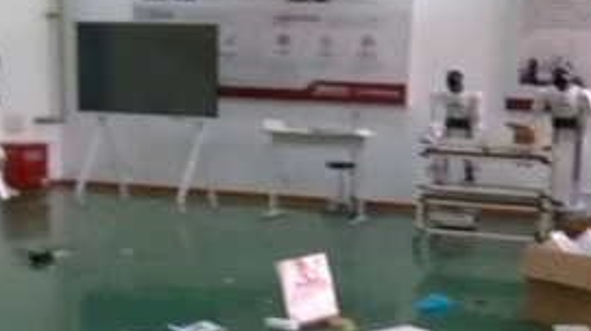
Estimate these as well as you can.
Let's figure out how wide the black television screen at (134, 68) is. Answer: Approximately 852 mm.
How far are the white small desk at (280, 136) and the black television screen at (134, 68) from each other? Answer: Approximately 1506 mm.
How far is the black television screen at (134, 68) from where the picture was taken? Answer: Approximately 8094 mm.
